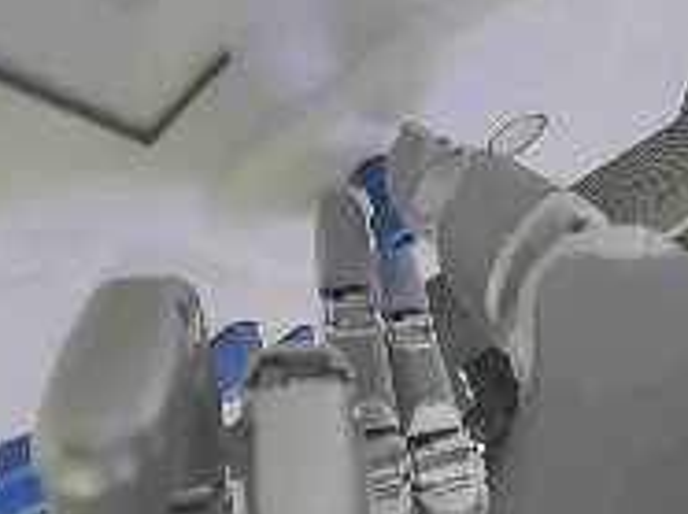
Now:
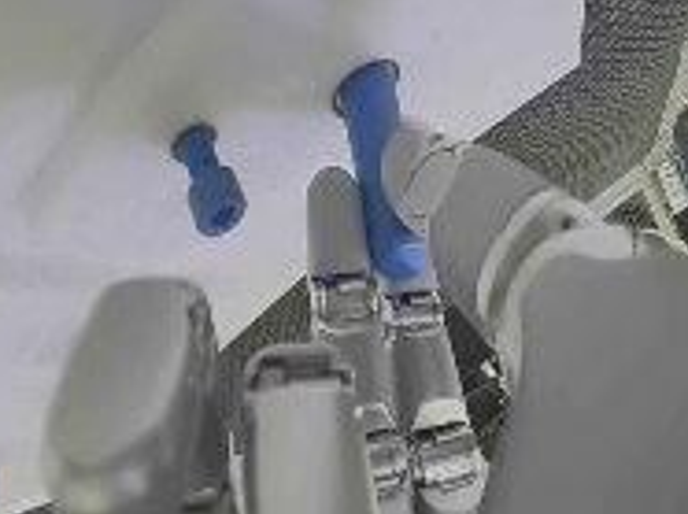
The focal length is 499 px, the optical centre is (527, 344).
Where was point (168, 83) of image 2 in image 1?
[361, 123]
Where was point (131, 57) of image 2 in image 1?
[338, 97]
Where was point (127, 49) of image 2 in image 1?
[336, 91]
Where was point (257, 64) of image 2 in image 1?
[436, 114]
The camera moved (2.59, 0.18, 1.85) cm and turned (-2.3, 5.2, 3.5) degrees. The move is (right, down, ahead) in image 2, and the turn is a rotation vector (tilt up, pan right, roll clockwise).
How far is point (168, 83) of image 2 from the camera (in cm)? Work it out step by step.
Same point in image 1: (361, 123)
Lens distortion: too large to triangulate
Estimated depth ≈ 8.6 cm
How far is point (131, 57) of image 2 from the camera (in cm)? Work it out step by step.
Same point in image 1: (338, 97)
Lens distortion: too large to triangulate
Estimated depth ≈ 7.4 cm
